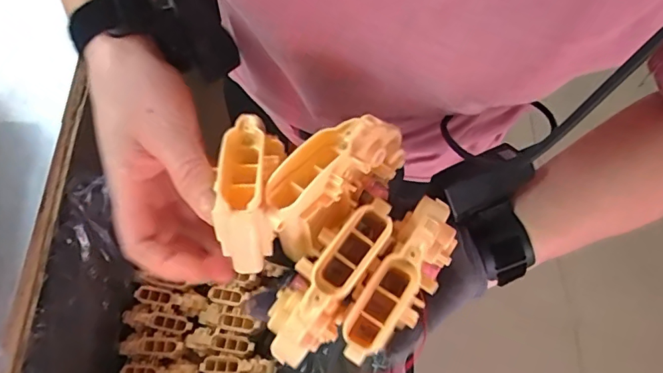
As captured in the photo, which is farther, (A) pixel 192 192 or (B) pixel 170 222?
(B) pixel 170 222

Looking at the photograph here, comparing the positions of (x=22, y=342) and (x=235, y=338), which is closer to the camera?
(x=22, y=342)

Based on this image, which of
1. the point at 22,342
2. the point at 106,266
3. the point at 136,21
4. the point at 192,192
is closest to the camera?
the point at 192,192

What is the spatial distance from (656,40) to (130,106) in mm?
252

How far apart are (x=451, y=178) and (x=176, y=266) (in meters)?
0.19

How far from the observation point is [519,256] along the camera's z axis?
339 mm

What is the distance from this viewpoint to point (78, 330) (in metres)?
0.61

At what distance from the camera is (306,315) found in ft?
0.83

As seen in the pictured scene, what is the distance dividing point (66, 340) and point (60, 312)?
0.122ft

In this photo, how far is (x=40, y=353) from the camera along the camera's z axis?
546 millimetres

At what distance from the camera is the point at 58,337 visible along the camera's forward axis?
0.57 metres

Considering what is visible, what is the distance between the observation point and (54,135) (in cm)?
56.5

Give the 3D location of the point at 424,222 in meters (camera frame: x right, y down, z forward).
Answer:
(0.053, 0.021, 0.275)

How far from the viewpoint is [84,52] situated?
0.941 feet

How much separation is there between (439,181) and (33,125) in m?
0.49

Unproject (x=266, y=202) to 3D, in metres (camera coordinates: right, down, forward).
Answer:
(-0.034, 0.008, 0.255)

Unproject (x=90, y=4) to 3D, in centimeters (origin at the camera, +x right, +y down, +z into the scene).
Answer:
(-14.2, -10.7, 28.6)

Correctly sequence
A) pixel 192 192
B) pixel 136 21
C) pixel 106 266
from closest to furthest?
pixel 192 192
pixel 136 21
pixel 106 266

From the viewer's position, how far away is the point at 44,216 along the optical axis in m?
0.54

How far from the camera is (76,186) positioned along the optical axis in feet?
2.00

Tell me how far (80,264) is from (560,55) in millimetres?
597

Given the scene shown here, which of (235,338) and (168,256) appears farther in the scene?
(235,338)
